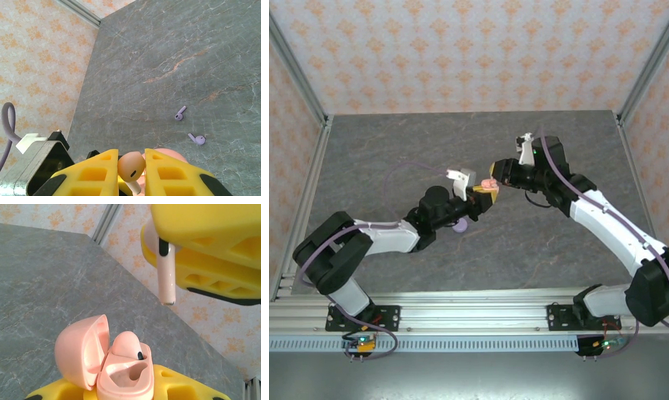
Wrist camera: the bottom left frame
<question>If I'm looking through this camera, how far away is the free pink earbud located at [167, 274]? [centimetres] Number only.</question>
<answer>6.4</answer>
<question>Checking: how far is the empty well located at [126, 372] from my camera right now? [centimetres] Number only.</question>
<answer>7.3</answer>
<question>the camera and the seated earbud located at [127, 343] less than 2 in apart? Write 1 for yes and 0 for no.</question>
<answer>0</answer>
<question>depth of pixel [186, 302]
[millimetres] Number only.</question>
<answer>640</answer>
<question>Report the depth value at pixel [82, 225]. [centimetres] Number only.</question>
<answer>67.7</answer>
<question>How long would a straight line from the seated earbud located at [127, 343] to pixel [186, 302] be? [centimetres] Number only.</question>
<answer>59.1</answer>
